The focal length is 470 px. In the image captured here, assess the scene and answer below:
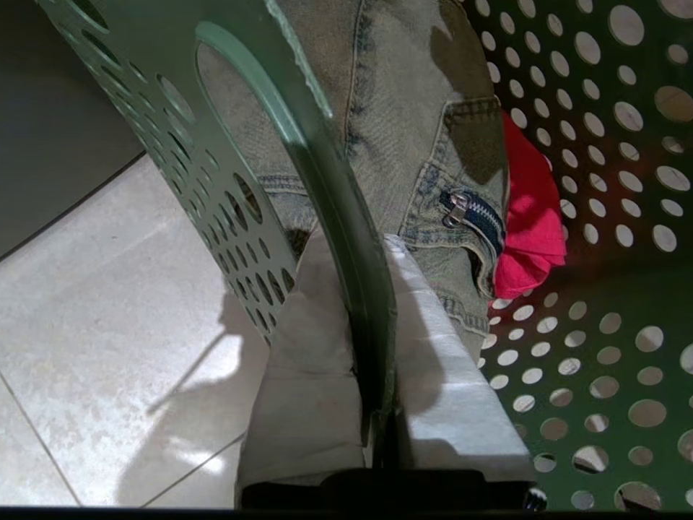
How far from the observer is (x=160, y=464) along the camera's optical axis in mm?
664

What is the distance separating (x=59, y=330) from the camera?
676 mm

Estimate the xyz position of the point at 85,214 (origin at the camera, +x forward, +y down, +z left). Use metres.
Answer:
(0.714, -0.071, 0.414)

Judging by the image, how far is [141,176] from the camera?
740 millimetres

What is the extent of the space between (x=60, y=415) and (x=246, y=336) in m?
0.294

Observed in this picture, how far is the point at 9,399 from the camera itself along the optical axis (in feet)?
2.129

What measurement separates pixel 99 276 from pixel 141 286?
66 millimetres

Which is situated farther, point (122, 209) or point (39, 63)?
point (122, 209)

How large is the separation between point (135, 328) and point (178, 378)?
0.334 feet

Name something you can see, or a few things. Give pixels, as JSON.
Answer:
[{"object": "red garment", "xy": [528, 217]}]

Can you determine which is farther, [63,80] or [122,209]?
[122,209]

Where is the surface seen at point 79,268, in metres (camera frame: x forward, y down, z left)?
(0.698, 0.013, 0.415)

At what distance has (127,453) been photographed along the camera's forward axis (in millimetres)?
662

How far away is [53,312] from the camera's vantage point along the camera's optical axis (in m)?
0.679

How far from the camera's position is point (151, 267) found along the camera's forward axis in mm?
717

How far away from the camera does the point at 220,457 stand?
67.8 cm

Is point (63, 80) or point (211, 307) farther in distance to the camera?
point (211, 307)

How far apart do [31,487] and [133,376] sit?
0.681 ft
